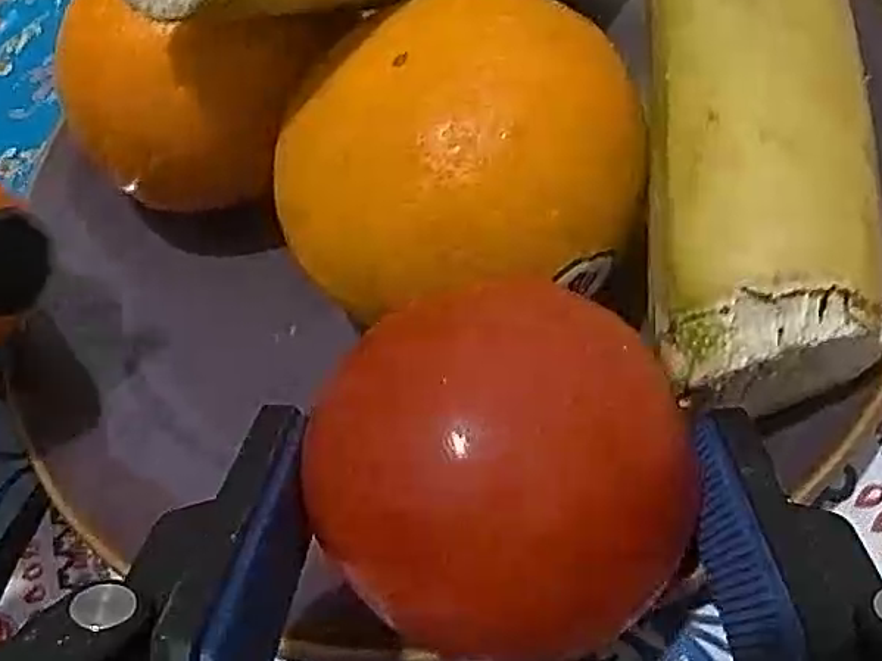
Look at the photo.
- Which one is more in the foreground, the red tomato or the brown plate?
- The red tomato.
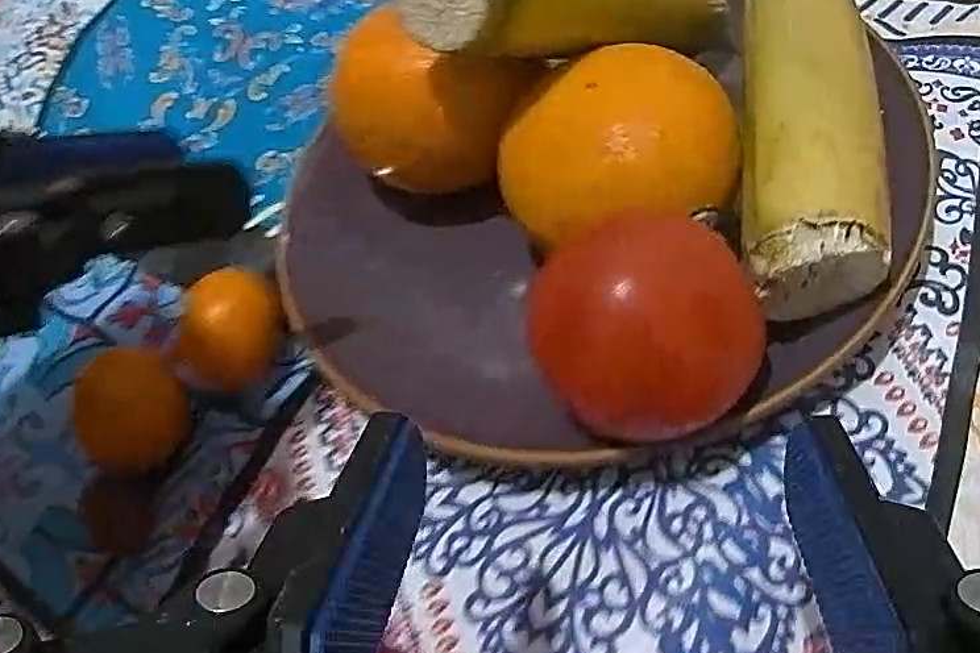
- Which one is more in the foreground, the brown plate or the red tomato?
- The red tomato.
